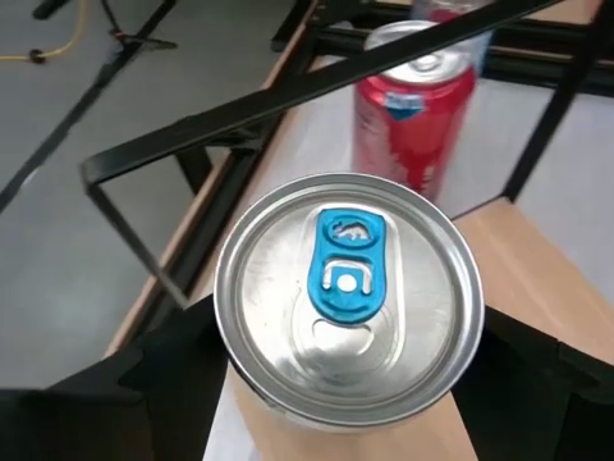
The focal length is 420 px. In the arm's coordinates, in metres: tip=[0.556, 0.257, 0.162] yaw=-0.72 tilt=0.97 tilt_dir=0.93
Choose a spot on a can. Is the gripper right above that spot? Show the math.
Can: at (348, 297)
Going straight down, the gripper lands at: (327, 307)
Offset right in the picture: about 0.005 m
Offset up in the picture: about -0.010 m (measured parallel to the ground, though from here the point appears above the landing spot)
Picture right, in the arm's axes = (cos(yaw), sin(yaw)) = (cos(-0.72), sin(-0.72)) = (0.752, -0.659)
Picture up, in the arm's axes = (-sin(yaw), cos(yaw)) = (0.659, 0.752)
Move = offset right * picture right + offset up * picture up = 0.005 * (0.752, -0.659) + (-0.010) * (0.659, 0.752) = (-0.003, -0.011) m
New position = tip + move = (0.556, 0.257) + (-0.003, -0.011) = (0.553, 0.246) m
Distance to move = sqrt((-0.003)^2 + (-0.011)^2) = 0.011 m
Lined up (within 0.02 m)? 0.011 < 0.02, so yes
